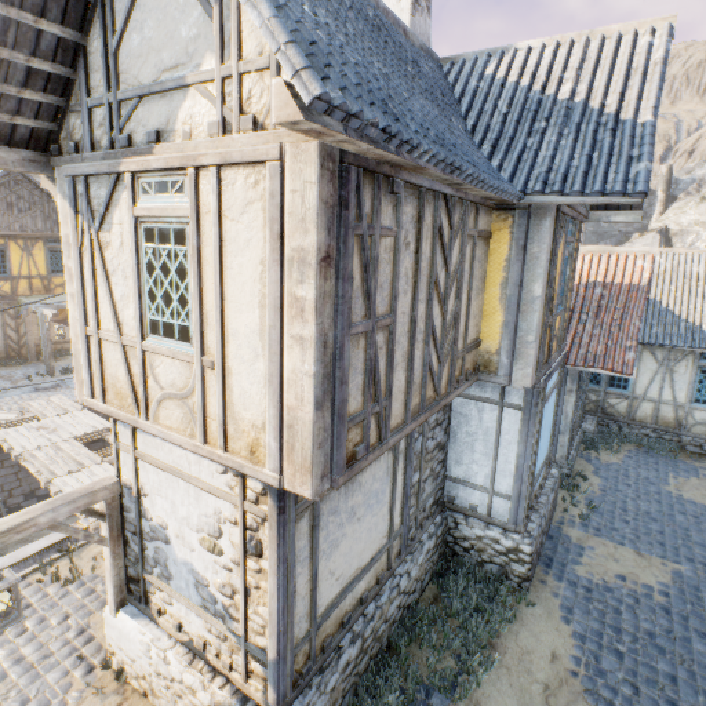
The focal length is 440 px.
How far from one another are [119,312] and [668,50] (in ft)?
29.1

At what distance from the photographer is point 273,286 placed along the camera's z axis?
3730mm

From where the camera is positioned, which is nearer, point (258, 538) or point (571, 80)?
point (258, 538)

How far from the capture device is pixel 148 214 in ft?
14.7

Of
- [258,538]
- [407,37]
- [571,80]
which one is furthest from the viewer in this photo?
[407,37]

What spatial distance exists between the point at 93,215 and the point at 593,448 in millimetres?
14811

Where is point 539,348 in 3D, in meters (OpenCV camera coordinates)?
(3.16, -0.09, 7.40)

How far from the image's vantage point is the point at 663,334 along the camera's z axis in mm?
14203

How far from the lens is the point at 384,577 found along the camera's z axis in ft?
23.1

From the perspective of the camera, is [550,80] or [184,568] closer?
[184,568]

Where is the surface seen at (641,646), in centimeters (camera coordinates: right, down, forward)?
(473, 477, 735)

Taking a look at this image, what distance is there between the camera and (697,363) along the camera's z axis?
14004 millimetres

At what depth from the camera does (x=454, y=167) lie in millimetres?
4146

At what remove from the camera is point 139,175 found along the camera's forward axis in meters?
4.49

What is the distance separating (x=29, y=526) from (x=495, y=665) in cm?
676

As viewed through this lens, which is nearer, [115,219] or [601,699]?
[115,219]

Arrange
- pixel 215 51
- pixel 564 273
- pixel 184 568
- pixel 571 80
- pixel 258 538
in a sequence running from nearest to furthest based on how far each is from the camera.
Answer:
pixel 215 51, pixel 258 538, pixel 184 568, pixel 571 80, pixel 564 273

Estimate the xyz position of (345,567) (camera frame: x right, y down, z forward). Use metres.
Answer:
(-0.09, 2.82, 5.97)

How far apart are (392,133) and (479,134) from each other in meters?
5.16

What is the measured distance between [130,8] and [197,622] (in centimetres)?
699

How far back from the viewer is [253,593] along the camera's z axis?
5.06m

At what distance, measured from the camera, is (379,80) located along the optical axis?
3729 mm

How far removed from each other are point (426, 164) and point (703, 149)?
8331cm
